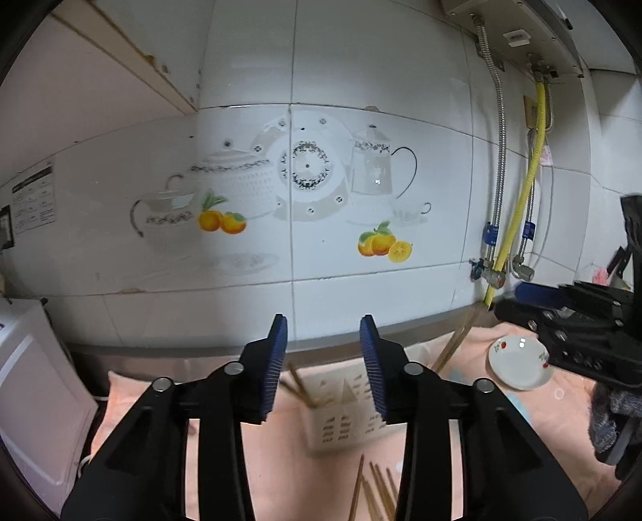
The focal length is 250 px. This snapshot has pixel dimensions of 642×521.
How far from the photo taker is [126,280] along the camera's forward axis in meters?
0.291

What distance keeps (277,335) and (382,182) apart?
0.990 feet

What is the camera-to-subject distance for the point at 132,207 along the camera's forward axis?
10.35 inches

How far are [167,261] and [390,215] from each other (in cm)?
34.0

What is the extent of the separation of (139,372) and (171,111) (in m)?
0.420

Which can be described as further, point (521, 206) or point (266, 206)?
point (521, 206)

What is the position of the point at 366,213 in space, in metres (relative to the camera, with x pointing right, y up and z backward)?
(0.063, 0.068, -0.357)

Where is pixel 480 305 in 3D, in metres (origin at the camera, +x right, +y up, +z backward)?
(0.367, -0.109, -0.489)

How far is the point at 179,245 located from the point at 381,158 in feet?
1.028

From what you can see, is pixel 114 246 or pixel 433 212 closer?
pixel 114 246

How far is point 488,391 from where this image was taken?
0.200 feet

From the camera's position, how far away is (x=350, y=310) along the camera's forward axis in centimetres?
40.7

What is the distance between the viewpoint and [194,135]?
25.9 centimetres

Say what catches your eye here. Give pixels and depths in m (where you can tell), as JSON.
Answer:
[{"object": "pink cloth", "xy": [280, 472]}, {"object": "small plate", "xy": [519, 362], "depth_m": 0.412}, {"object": "white caddy", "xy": [349, 412], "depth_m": 0.251}]

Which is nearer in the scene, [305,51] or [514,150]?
[305,51]

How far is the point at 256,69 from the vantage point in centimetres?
24.8

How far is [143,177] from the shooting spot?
255mm

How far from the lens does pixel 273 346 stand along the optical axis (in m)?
0.098
